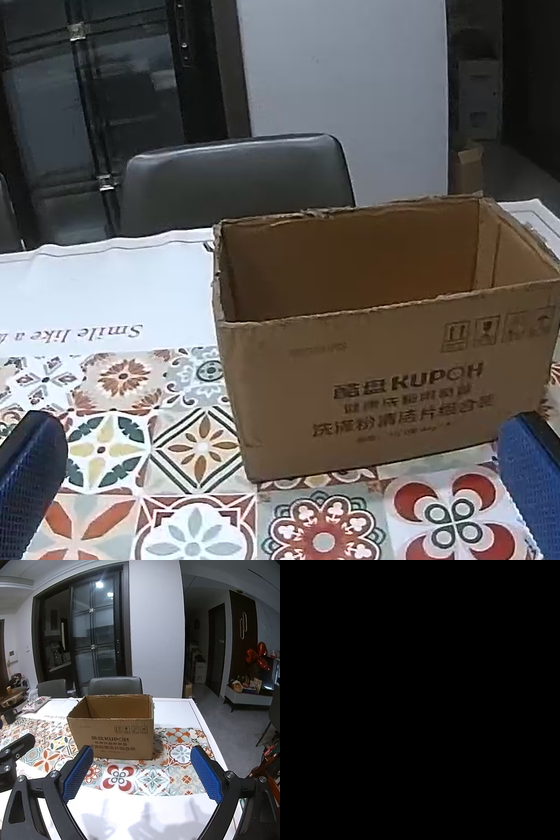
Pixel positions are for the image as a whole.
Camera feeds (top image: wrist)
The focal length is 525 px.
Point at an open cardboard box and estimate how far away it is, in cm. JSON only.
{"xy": [386, 360], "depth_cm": 31.9}
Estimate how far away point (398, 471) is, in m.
0.369
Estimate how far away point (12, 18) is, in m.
1.370
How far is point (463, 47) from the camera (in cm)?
330.2
